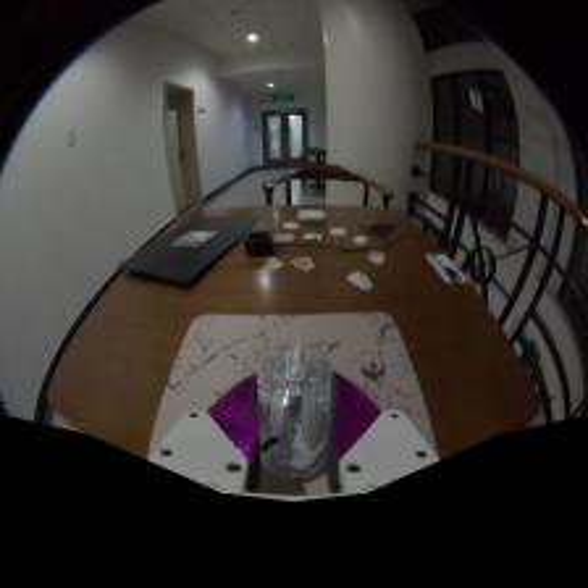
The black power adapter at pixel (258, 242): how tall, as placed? 3.3 cm
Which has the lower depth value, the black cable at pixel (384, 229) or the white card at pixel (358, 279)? the white card
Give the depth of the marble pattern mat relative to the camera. 24.1 cm
